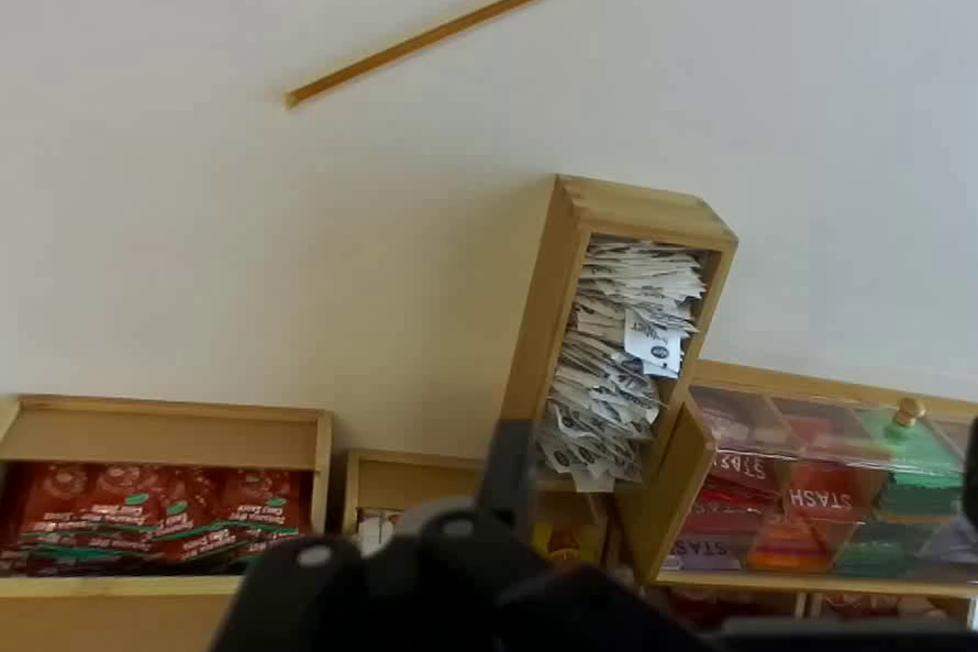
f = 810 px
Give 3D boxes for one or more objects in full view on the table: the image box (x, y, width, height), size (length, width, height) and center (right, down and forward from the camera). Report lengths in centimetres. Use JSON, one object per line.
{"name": "wooden box", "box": [501, 175, 236, 296], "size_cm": [15.0, 9.2, 5.8], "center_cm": [6.7, -0.8, 46.2]}

